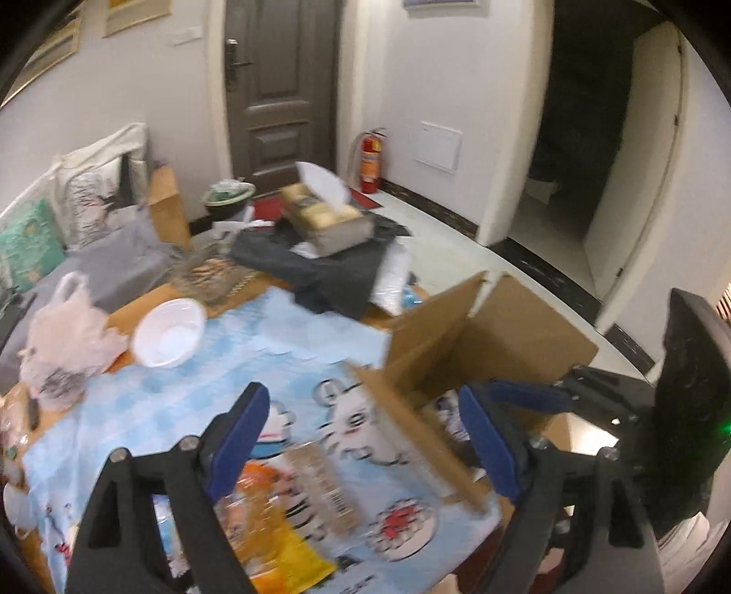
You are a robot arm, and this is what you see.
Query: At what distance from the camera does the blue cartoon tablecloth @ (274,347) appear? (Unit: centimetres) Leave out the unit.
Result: 40.7
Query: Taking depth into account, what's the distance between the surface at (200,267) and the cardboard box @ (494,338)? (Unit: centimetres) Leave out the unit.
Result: 54.5
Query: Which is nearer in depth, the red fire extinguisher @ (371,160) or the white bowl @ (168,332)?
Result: white bowl
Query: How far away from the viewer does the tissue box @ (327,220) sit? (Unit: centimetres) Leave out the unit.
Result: 40.5
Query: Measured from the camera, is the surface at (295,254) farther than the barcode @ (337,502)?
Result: yes
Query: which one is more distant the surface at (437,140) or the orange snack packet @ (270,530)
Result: surface at (437,140)
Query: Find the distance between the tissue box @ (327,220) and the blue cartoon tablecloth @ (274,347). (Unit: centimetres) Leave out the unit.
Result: 20.9
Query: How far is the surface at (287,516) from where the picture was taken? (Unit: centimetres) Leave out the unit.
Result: 24.1
